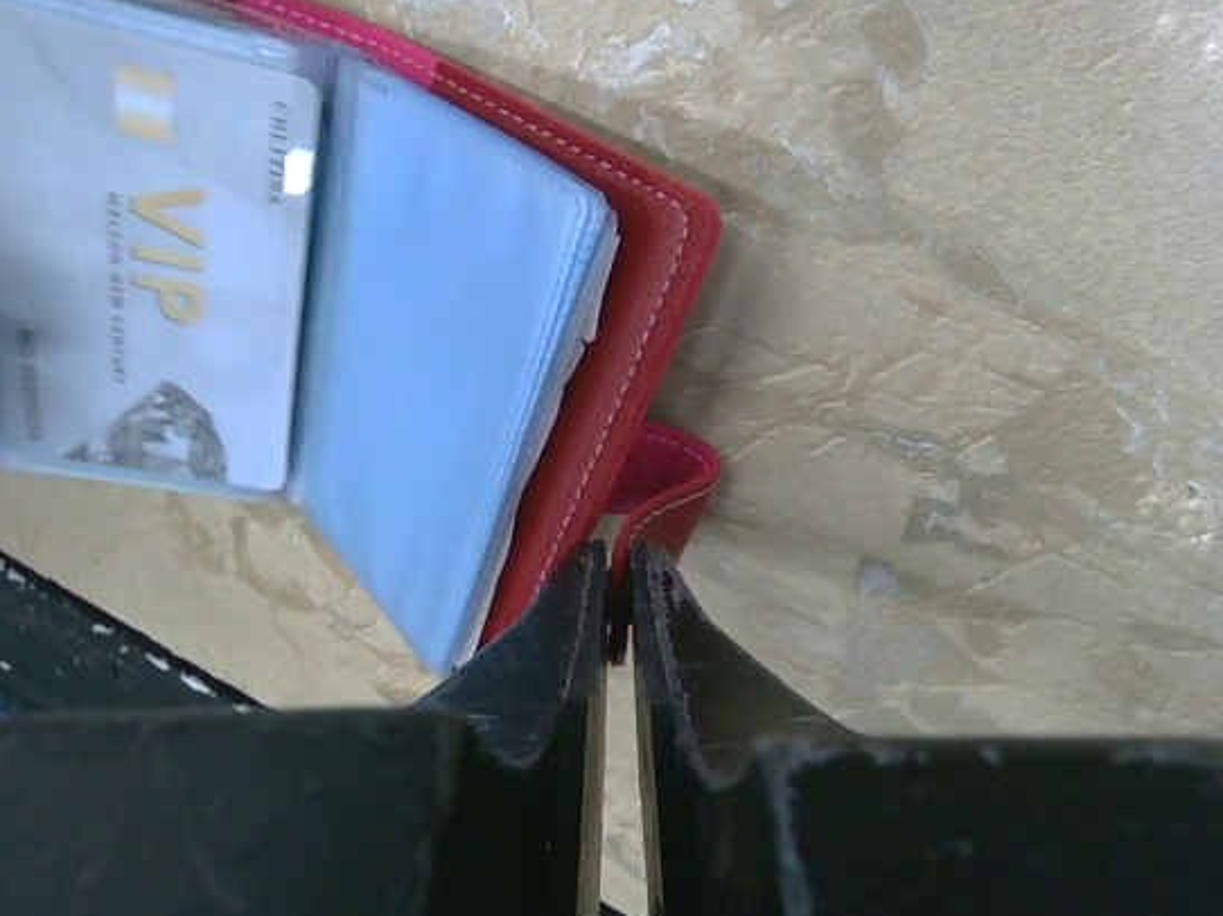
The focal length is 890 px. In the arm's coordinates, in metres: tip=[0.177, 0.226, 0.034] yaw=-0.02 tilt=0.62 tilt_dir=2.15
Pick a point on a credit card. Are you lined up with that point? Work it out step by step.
Credit card: pixel (127, 141)
Going straight down, the gripper lands at: (670, 507)
Error right in the picture ≈ -0.082 m
Error up in the picture ≈ 0.067 m
Picture right, in the arm's axes = (cos(yaw), sin(yaw)) = (cos(-0.02), sin(-0.02)) = (1.000, -0.020)
Picture up, in the arm's axes = (-sin(yaw), cos(yaw)) = (0.020, 1.000)
Move = error right · picture right + error up · picture up = -0.082 · (1.000, -0.020) + 0.067 · (0.020, 1.000) = (-0.081, 0.069) m
Goal = tip + move = (0.177, 0.226) + (-0.081, 0.069) = (0.096, 0.295) m
Distance to move = √((-0.081)² + 0.069²) = 0.106 m
Lined up (within 0.02 m)? 0.106 ≥ 0.02, so no
